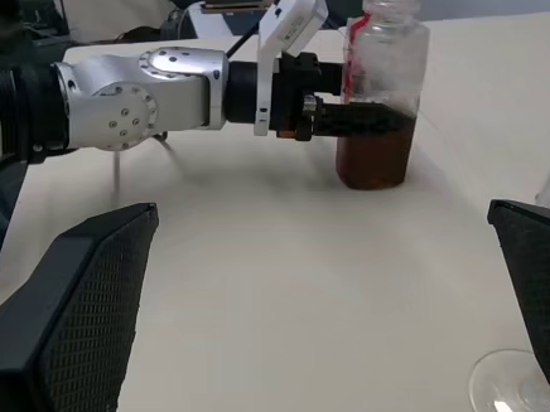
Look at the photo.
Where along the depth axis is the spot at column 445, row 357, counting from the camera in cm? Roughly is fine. The depth at the spot at column 445, row 357 is 29 cm.
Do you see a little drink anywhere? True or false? True
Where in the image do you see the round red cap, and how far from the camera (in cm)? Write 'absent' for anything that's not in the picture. absent
